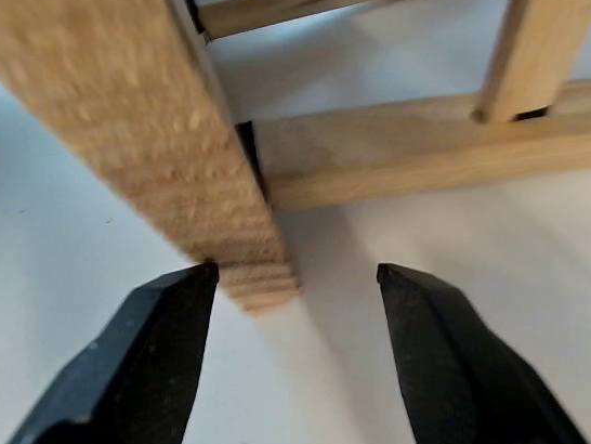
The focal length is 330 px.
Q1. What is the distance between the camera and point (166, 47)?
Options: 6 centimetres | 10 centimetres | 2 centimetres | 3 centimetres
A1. 6 centimetres

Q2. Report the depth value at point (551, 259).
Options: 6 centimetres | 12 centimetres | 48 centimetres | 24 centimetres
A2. 12 centimetres

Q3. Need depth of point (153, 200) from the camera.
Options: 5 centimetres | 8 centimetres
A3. 8 centimetres

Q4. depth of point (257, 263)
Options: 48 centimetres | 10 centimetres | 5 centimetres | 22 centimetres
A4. 10 centimetres

